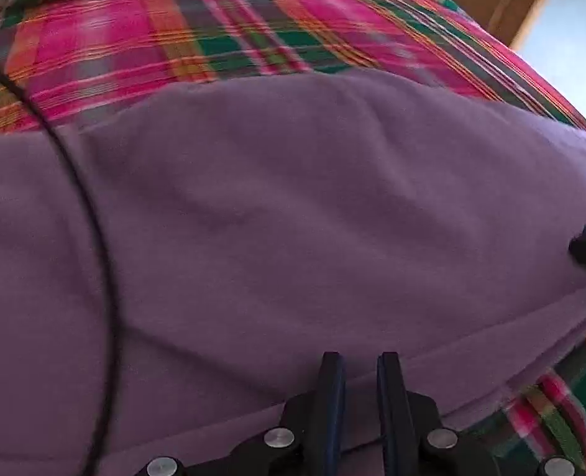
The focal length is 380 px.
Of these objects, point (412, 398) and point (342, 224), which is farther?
point (342, 224)

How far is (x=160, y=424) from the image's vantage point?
0.11m

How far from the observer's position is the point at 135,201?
0.15m

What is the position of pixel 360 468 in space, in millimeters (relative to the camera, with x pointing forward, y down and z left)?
(111, 78, -20)

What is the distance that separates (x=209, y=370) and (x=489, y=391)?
0.359 ft

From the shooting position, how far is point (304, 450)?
7.4 centimetres

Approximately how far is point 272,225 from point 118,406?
0.295ft

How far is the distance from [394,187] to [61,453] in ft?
0.58

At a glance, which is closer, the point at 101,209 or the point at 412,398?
the point at 412,398

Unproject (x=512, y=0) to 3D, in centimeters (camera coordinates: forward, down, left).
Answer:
(103.4, -90.9, -75.4)

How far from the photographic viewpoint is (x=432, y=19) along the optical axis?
457 millimetres

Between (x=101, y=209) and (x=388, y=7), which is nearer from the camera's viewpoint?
(x=101, y=209)

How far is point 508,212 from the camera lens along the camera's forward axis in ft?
0.62

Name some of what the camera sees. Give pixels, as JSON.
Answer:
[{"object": "thin black cable", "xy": [94, 220]}]

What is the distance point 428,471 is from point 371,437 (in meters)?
0.06

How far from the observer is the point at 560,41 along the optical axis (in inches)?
44.44

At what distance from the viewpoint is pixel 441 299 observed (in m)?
0.15

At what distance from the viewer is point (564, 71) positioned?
1163 millimetres
